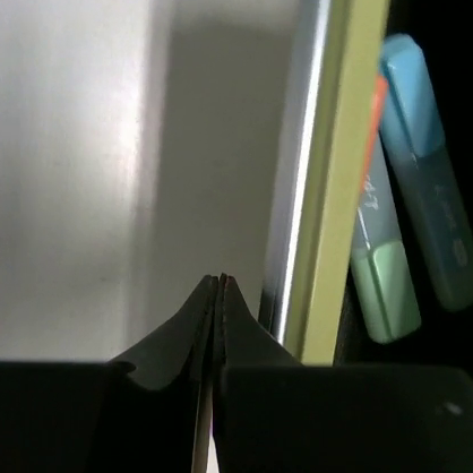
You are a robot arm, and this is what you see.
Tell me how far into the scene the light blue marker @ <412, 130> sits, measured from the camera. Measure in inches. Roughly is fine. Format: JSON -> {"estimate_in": 7}
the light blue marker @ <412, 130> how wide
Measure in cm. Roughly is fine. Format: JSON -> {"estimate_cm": 2}
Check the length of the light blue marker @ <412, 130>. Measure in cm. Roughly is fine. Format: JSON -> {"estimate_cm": 11}
